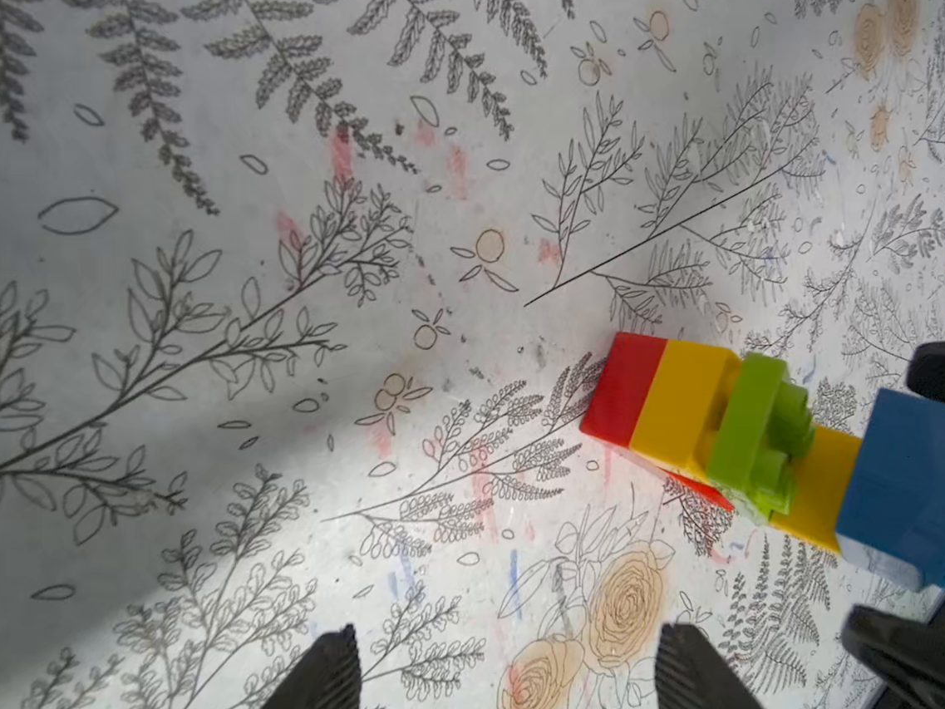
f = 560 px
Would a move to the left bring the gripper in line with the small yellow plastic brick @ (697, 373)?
No
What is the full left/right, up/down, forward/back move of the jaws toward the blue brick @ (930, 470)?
I'd say 3.4 inches right, 0.5 inches up and 1.1 inches forward.
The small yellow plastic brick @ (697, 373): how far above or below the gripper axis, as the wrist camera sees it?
0.5 inches up relative to the gripper axis.
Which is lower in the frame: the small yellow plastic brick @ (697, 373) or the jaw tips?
The jaw tips are lower in the frame.
